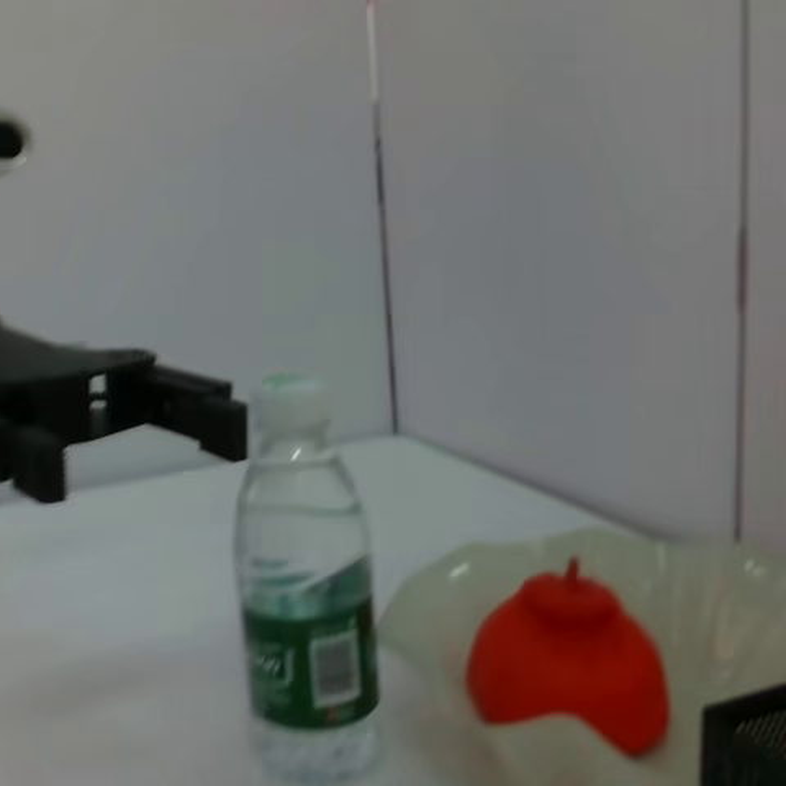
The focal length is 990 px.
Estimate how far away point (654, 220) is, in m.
0.644
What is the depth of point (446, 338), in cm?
87.2
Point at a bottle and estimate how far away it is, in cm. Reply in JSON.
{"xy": [303, 544], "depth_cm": 40.8}
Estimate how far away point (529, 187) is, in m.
0.742
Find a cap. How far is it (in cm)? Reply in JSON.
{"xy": [292, 402], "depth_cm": 39.9}
